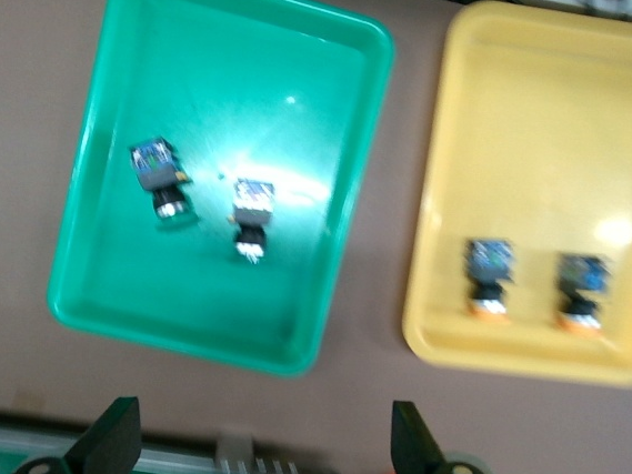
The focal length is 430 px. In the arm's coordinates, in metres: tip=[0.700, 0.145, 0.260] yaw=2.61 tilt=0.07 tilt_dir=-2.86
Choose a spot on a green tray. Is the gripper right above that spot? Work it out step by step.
Green tray: pixel (262, 81)
Going straight down, the gripper lands at: (272, 298)
Error right in the picture ~ -0.006 m
Error up in the picture ~ 0.207 m
Picture right, in the arm's axes = (cos(yaw), sin(yaw)) = (cos(2.61), sin(2.61)) = (-0.862, 0.507)
Picture up, in the arm's axes = (-sin(yaw), cos(yaw)) = (-0.507, -0.862)
Move = error right * picture right + error up * picture up = -0.006 * (-0.862, 0.507) + 0.207 * (-0.507, -0.862) = (-0.100, -0.181) m
Goal = tip + move = (0.700, 0.145) + (-0.100, -0.181) = (0.600, -0.036) m
Length of the move = sqrt((-0.100)**2 + (-0.181)**2) = 0.207 m
Lined up (within 0.02 m)? 0.207 >= 0.02, so no
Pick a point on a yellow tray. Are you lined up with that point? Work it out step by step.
Yellow tray: pixel (541, 150)
Going straight down, the gripper lands at: (272, 298)
Error right in the picture ~ 0.268 m
Error up in the picture ~ 0.142 m
Picture right, in the arm's axes = (cos(yaw), sin(yaw)) = (cos(2.61), sin(2.61)) = (-0.862, 0.507)
Picture up, in the arm's axes = (-sin(yaw), cos(yaw)) = (-0.507, -0.862)
Move = error right * picture right + error up * picture up = 0.268 * (-0.862, 0.507) + 0.142 * (-0.507, -0.862) = (-0.303, 0.013) m
Goal = tip + move = (0.700, 0.145) + (-0.303, 0.013) = (0.397, 0.158) m
Length of the move = sqrt((-0.303)**2 + 0.013**2) = 0.303 m
Lined up (within 0.02 m)? 0.303 >= 0.02, so no
